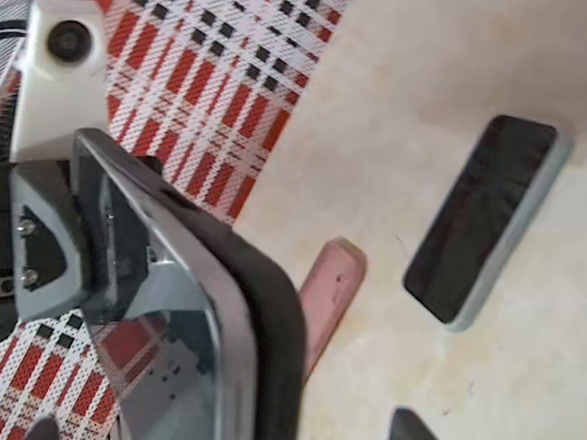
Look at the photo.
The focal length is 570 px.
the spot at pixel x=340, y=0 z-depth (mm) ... 899
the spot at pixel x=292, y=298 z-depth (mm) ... 118
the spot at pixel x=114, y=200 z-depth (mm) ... 169
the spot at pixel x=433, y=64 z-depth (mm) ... 580
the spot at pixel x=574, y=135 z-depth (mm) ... 404
